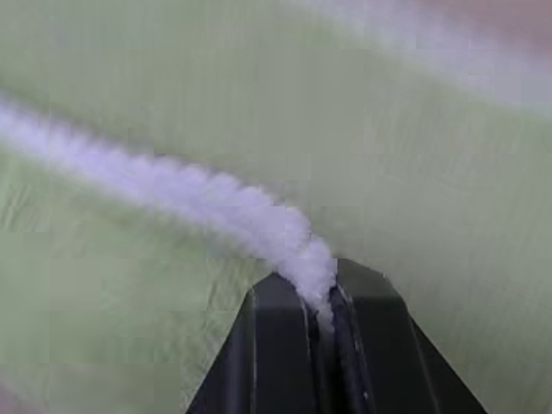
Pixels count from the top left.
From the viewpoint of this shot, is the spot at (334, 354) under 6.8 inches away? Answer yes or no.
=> Yes
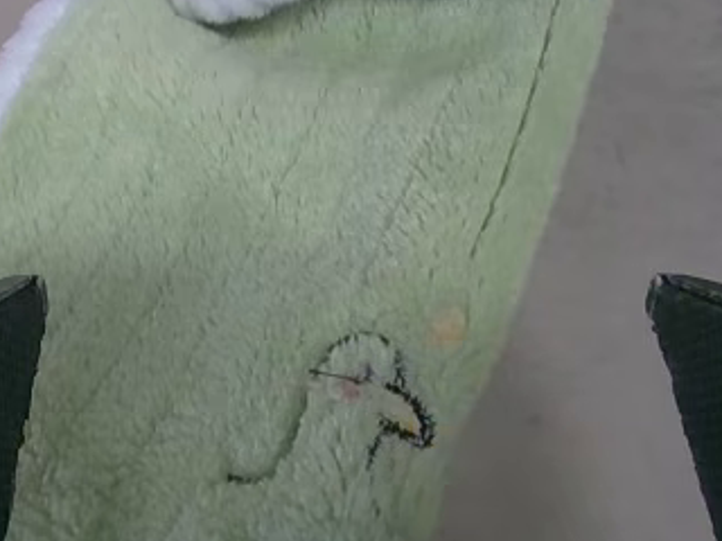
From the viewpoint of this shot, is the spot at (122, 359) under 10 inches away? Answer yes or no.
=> Yes
